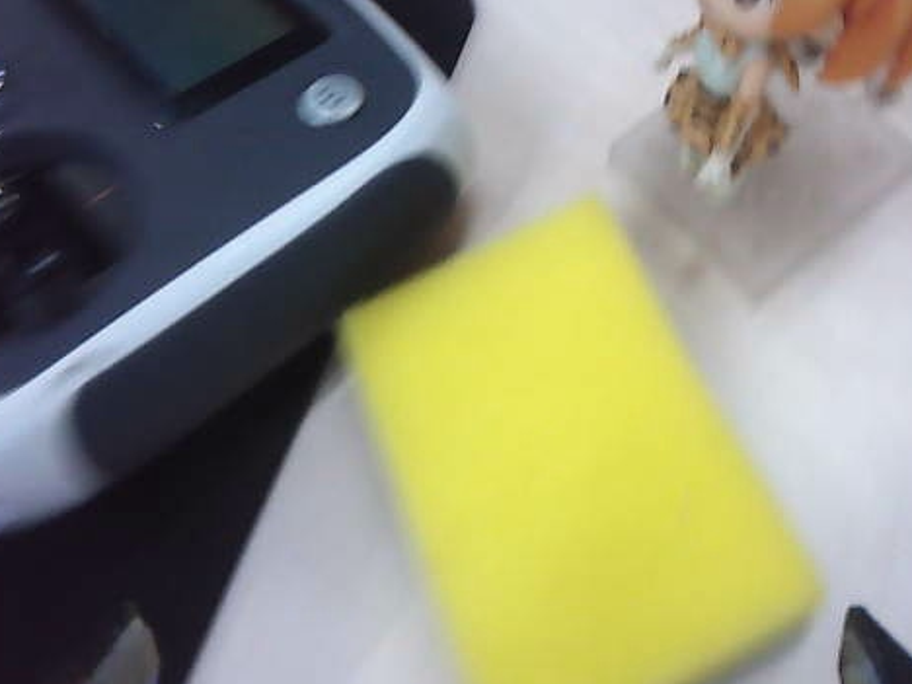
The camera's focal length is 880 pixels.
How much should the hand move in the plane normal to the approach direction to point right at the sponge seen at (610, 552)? Move the gripper 1.4 centimeters to the right and 5.5 centimeters down.
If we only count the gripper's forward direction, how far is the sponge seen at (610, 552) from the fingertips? I'd say 5.8 centimeters.
